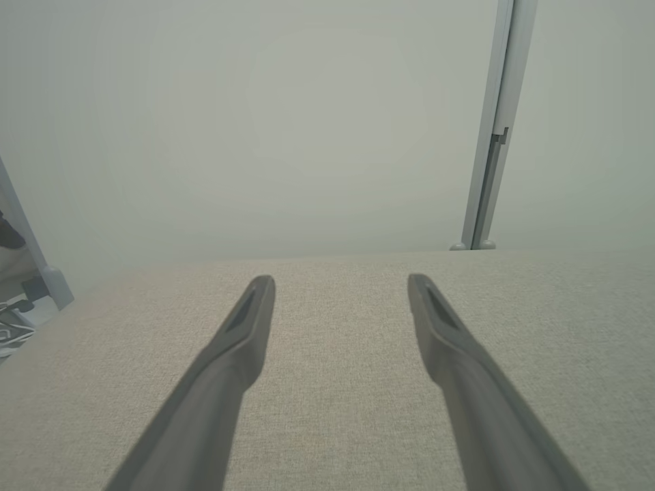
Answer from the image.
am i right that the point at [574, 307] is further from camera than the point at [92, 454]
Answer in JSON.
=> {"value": true}
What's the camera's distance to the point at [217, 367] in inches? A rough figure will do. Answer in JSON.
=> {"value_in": 3}
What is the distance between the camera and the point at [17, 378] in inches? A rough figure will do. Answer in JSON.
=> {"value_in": 12}
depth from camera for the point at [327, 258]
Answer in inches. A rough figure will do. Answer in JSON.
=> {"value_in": 19}
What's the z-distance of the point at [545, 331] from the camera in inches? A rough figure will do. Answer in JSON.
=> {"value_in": 12}
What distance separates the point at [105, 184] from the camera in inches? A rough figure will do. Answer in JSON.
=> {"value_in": 28}
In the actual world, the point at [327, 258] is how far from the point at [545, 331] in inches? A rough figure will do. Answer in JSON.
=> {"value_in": 11}
